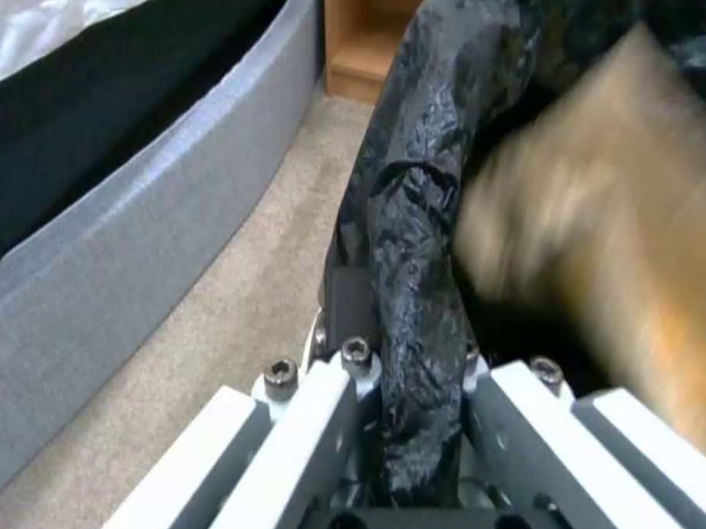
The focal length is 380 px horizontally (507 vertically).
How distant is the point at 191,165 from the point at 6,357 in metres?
0.269

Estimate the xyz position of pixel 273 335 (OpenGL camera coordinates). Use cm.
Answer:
(-12.2, -8.0, -57.5)

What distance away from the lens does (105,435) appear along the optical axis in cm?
47.7

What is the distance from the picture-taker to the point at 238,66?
63.2cm

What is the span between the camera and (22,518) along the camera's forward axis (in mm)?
421

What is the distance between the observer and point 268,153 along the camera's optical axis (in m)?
0.717

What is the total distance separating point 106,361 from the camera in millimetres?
499

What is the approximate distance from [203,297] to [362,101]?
534mm

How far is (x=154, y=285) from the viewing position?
1.762 ft

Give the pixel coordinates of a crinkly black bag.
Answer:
[412, 214]

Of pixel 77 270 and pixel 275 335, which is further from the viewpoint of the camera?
pixel 275 335

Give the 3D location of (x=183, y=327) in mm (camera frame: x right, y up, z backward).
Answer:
(-259, -72, -572)

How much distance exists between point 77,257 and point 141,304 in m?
0.112

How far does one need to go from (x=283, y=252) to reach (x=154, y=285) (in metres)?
0.207

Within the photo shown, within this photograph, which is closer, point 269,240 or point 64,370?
point 64,370

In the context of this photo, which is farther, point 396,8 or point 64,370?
point 396,8

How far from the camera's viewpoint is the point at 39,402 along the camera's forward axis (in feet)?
1.427

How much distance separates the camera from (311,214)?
714mm
